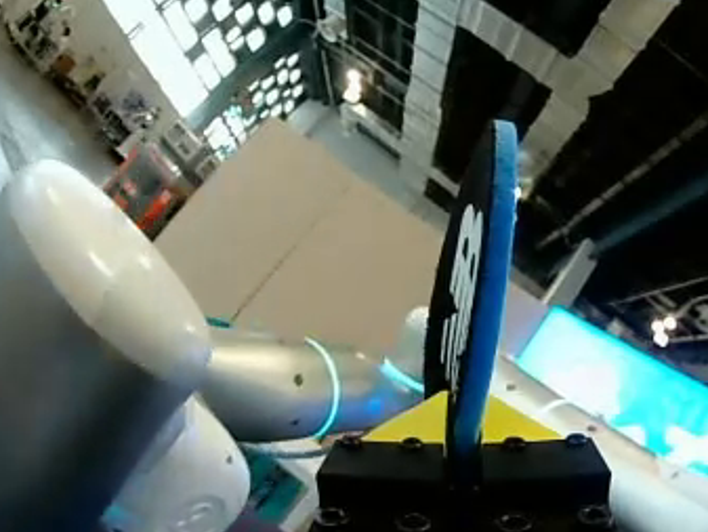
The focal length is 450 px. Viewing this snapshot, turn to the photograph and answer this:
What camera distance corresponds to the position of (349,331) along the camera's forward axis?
2181 millimetres

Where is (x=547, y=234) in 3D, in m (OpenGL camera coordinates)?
(3.755, 0.590, -8.088)

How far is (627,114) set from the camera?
16.236 feet

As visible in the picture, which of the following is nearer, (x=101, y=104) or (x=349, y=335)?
(x=349, y=335)

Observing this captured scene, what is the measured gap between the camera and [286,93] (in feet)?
29.865

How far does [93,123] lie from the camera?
21.627 feet

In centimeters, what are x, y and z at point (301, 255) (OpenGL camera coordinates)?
(-28.1, 5.2, -236.2)

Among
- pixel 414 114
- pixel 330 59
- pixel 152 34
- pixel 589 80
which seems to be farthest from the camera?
pixel 330 59

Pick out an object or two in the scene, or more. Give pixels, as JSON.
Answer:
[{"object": "insole", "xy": [477, 257]}]

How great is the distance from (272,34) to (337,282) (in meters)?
8.007

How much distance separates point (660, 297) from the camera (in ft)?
22.271

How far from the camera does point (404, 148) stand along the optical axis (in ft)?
29.623

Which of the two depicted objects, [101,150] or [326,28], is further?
[326,28]

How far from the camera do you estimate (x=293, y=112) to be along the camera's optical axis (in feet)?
31.331

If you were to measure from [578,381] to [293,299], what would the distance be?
1.428m

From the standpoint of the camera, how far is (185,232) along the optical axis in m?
2.585

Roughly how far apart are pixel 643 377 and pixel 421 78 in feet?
23.553

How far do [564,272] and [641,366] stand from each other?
6443 mm
